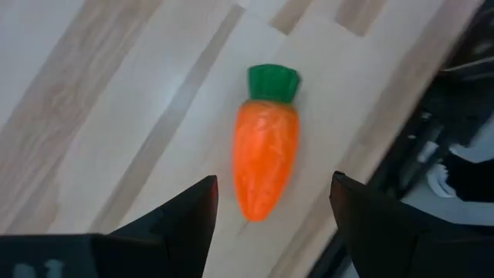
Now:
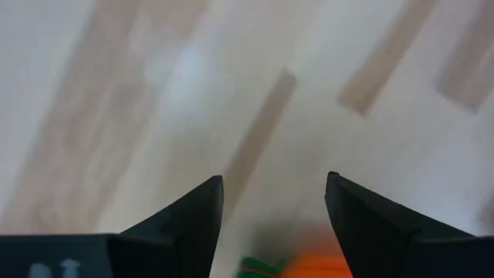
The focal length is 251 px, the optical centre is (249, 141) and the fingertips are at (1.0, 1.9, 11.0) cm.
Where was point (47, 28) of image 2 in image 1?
out of view
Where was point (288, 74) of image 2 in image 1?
[236, 6]
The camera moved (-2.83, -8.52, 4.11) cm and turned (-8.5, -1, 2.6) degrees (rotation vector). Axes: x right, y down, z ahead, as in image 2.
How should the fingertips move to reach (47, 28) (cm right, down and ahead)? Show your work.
In image 1: out of view, so can't triangulate
Estimated depth ≈ 11.6 cm
Right of the camera ≈ -9.5 cm
Down from the camera ≈ -5.3 cm
Offset = (right, down, depth) - fingertips = (-9.5, -5.3, 11.6) - (1.0, 1.9, 11.0) = (-10.5, -7.2, 0.6) cm
Between the fingers? no
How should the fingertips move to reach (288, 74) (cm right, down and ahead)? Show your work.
In image 1: (236, 6)
Lens distortion: small
With the camera's turn undone = (236, 6) rotated by (8.5, 1, -2.6) degrees = (232, -46)
Parallax in y = -46 - 74 = -120 px
Pixels from centre = -46 - 141 = -187 px
Depth = (focal length × move down - pixels from centre × move ahead) / parallax = (251 × (-8.52) - (-187) × 4.11) / (-120) = (-2138.52 - (-768.57)) / (-120) = -1369.95 / (-120) = 11.4 cm
Right of the camera = (x - centre x) × depth / focal length = (288 - 249) × 11.4 / 251 = 1.8 cm
Down from the camera = (y - centre y) × depth / focal length = (74 - 141) × 11.4 / 251 = -3.0 cm
Offset = (right, down, depth) - fingertips = (1.8, -3.0, 11.4) - (1.0, 1.9, 11.0) = (0.8, -4.9, 0.4) cm
Between the fingers? no
